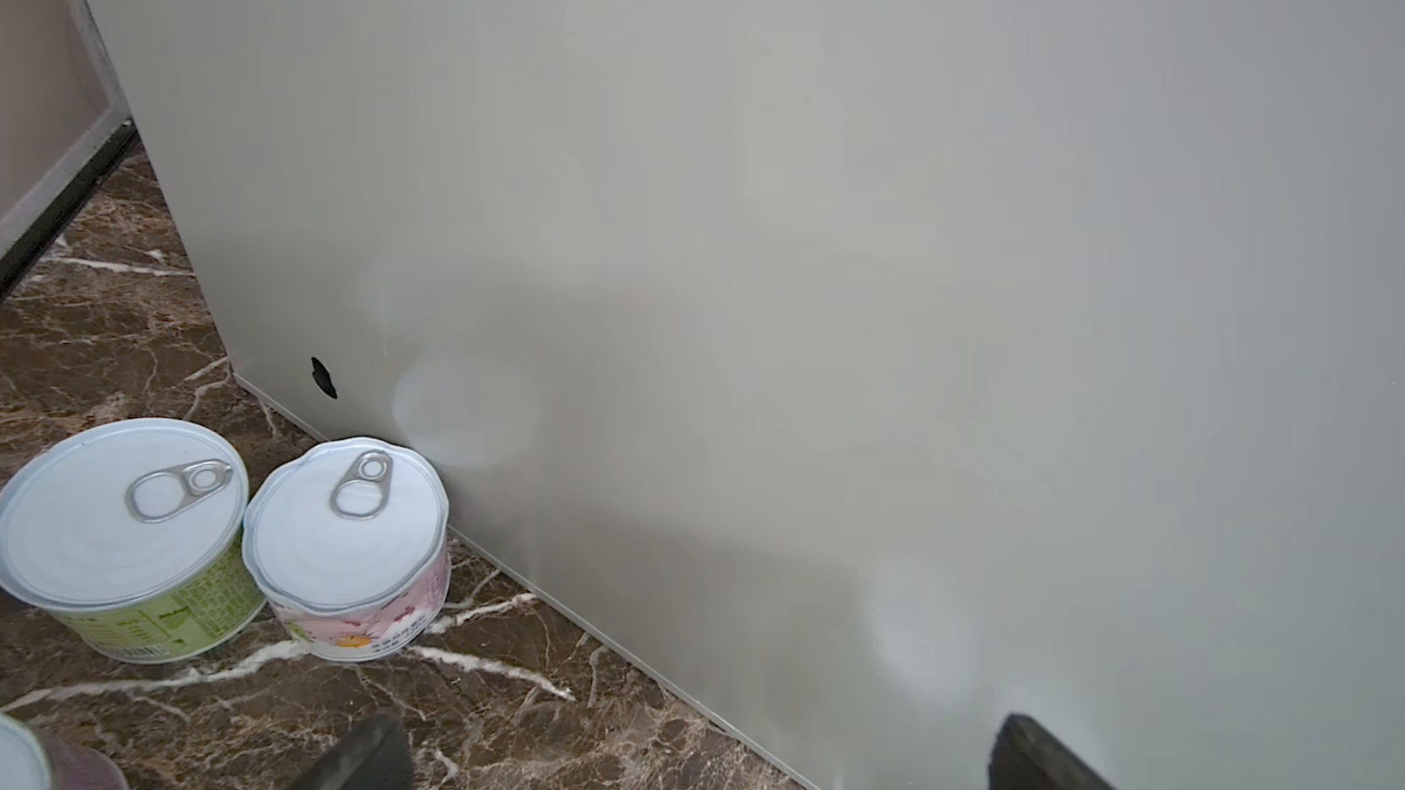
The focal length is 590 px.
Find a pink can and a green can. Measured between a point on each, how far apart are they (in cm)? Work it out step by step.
Pink can: at (349, 543), depth ≈ 24.1 cm
Green can: at (118, 525), depth ≈ 21.9 cm
Difference across the image ≈ 7.5 cm
Depth difference = 24.1 - 21.9 = 2.2 cm
Distance = √(difference across the image² + depth difference²) = √(7.5² + 2.2²) = 7.8 cm
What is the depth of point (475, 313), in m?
0.190
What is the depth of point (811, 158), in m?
0.113
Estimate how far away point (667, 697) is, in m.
0.306
